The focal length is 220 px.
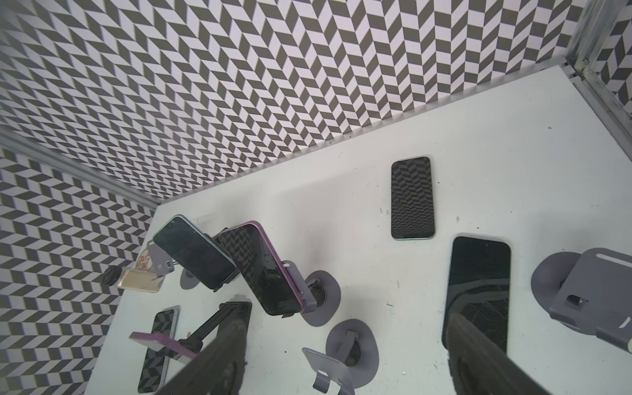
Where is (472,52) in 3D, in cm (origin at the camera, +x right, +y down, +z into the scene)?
(23.5, -25.0, 37.9)

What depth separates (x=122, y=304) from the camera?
0.61 m

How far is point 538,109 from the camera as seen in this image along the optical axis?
37.1 centimetres

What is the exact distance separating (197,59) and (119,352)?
2.157 feet

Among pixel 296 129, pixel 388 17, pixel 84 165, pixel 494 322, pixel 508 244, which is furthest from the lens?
pixel 84 165

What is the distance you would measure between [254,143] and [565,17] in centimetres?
60.8

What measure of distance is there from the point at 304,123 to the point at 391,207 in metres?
0.27

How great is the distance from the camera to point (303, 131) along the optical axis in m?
0.53

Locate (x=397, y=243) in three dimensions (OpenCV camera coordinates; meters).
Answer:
(0.104, 0.056, 0.370)

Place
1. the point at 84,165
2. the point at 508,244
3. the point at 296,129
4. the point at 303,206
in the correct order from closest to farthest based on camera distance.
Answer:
1. the point at 508,244
2. the point at 303,206
3. the point at 296,129
4. the point at 84,165

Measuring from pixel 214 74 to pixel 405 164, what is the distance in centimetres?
39.2

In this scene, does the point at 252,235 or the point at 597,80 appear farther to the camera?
the point at 597,80

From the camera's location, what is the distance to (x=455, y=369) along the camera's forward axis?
85 millimetres

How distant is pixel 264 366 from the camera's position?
1.239 ft

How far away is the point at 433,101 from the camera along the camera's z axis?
1.507 feet

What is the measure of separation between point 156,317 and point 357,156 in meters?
0.59

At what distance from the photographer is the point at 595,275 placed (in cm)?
20.3

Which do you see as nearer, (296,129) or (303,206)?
(303,206)

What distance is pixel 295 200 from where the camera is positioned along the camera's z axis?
50.5 centimetres

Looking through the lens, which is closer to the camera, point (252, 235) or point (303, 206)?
point (252, 235)

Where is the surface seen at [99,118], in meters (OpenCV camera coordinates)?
(-0.522, -0.185, 0.492)

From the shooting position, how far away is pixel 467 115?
419 millimetres

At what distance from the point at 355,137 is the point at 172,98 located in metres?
0.39
